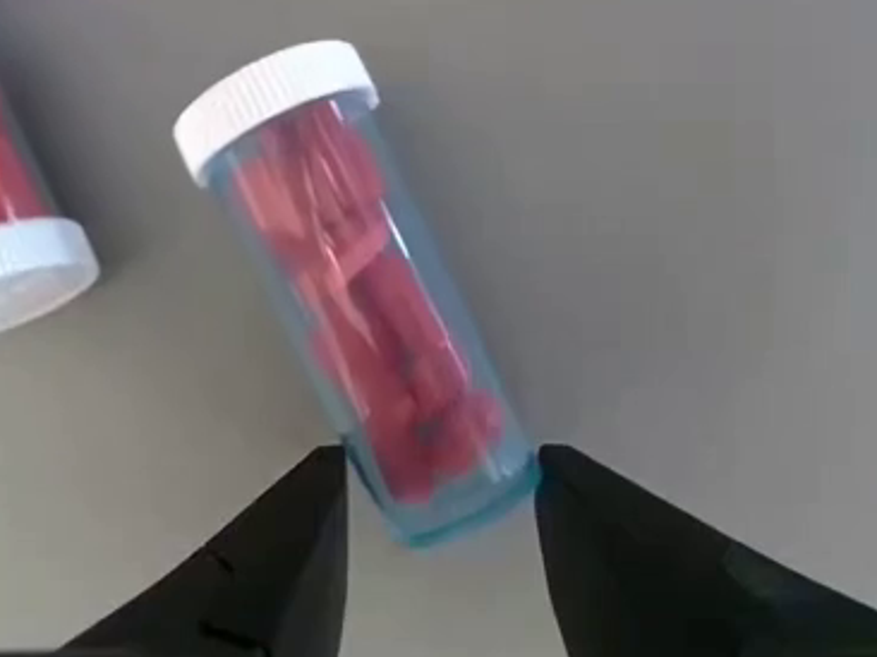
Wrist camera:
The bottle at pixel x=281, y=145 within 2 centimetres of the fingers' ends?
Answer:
no
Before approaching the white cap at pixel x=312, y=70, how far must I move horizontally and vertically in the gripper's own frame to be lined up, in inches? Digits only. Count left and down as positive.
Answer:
0.8, -2.2
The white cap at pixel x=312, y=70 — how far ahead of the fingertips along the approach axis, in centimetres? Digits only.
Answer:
0.6
